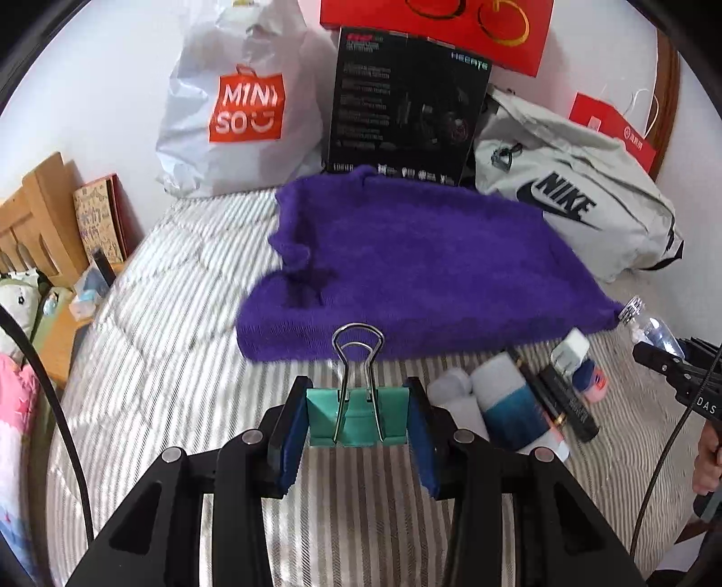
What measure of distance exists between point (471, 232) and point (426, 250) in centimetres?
8.4

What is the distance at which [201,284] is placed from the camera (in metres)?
0.221

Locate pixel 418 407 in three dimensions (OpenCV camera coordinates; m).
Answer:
(0.022, 0.033, 0.092)

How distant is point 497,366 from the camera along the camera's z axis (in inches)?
6.21

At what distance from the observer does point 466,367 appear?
0.193 metres

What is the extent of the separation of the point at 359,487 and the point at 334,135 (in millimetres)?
399

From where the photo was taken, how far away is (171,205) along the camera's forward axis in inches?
12.17

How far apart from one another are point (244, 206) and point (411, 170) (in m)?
0.247

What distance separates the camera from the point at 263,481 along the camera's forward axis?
6.1 cm

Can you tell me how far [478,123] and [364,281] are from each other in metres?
0.339

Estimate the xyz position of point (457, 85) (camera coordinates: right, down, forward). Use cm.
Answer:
(13.7, -31.0, 26.3)

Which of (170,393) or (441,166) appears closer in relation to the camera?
(170,393)

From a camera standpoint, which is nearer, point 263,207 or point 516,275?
point 516,275

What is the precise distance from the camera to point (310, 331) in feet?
0.535

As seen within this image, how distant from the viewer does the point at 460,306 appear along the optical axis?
0.737ft

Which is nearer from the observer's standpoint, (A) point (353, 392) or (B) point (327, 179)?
(A) point (353, 392)

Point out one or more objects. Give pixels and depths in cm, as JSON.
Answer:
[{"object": "teal binder clip", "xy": [358, 418], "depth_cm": 10.3}, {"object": "purple fuzzy tray", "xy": [406, 262], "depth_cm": 25.3}, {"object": "black box", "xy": [406, 104], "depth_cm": 29.3}, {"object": "Miniso bag", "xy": [235, 109], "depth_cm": 22.0}]

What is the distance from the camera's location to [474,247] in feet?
0.943
